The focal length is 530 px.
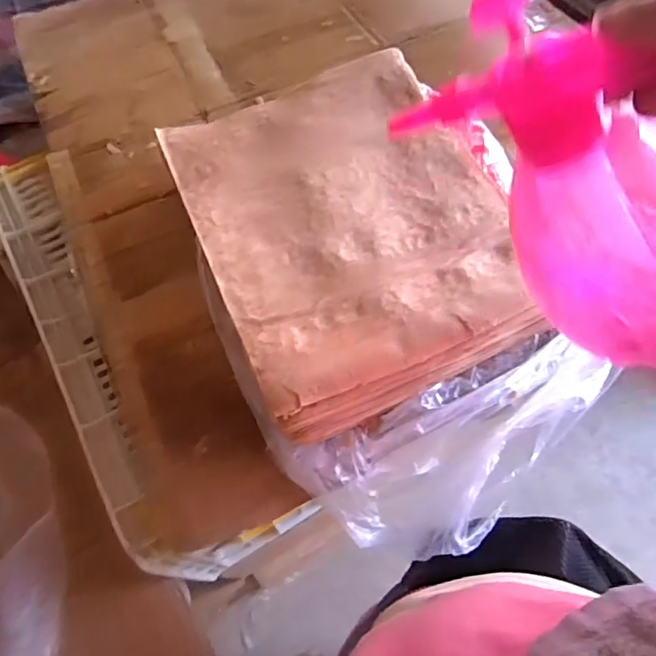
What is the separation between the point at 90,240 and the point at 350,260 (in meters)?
0.321

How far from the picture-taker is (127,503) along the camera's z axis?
0.531 m

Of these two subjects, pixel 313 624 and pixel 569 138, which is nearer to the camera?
pixel 569 138

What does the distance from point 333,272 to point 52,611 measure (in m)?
0.451

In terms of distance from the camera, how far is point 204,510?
1.646ft

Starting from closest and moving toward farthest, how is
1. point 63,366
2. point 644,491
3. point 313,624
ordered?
1. point 63,366
2. point 313,624
3. point 644,491

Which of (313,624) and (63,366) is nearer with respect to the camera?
(63,366)

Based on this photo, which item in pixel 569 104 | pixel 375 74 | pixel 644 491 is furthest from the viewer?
pixel 644 491

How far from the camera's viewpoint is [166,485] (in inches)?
19.97

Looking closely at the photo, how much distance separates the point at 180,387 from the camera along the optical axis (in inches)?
21.10

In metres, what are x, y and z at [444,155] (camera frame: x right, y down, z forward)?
(0.133, -0.196, 0.600)

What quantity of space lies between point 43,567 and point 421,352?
1.444 feet

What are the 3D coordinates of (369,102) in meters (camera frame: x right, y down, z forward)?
(0.050, -0.271, 0.634)

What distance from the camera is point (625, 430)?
57.90 inches

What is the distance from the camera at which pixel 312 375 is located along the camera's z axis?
0.456 metres

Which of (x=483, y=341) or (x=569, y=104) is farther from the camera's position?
(x=483, y=341)

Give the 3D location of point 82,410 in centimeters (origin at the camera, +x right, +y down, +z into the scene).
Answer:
(-26.1, 8.7, 56.0)

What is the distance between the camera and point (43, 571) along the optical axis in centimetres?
53.7

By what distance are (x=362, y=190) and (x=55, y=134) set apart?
456mm

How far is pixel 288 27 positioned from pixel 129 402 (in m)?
0.682

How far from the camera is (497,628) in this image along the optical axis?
32.3cm

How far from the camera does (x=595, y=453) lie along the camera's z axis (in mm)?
1484

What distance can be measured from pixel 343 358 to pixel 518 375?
177mm
